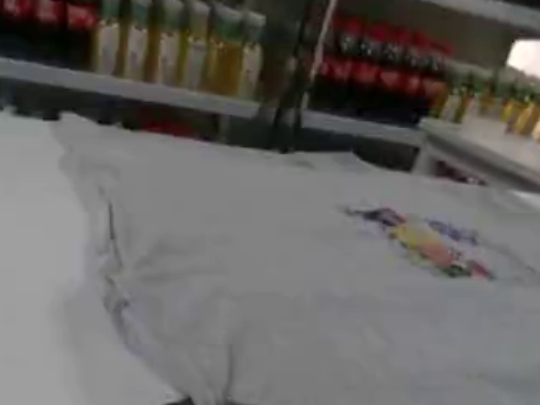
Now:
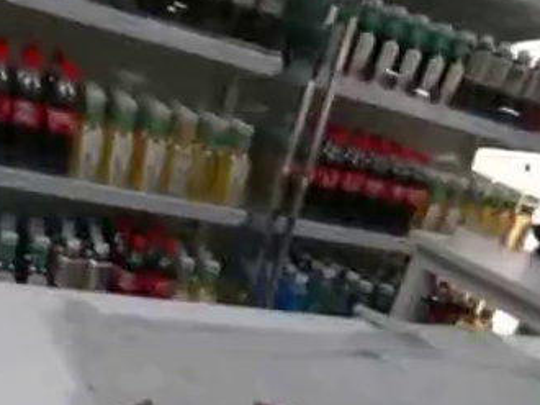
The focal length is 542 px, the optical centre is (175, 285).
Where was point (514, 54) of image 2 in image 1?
out of view
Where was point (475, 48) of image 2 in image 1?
out of view
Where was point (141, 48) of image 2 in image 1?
out of view
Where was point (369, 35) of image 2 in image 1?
out of view
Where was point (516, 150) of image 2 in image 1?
out of view
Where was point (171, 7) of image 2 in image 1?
out of view
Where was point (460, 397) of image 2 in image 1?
[376, 206]
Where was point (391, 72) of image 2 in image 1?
out of view
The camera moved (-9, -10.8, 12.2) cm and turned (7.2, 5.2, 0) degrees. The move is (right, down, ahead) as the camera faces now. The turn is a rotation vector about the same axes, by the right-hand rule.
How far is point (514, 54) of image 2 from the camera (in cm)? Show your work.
Same point in image 1: out of view, so can't triangulate
Depth by eye ≈ 145.9 cm
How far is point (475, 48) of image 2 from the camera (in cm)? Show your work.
Same point in image 1: out of view, so can't triangulate
Depth by eye ≈ 141.1 cm
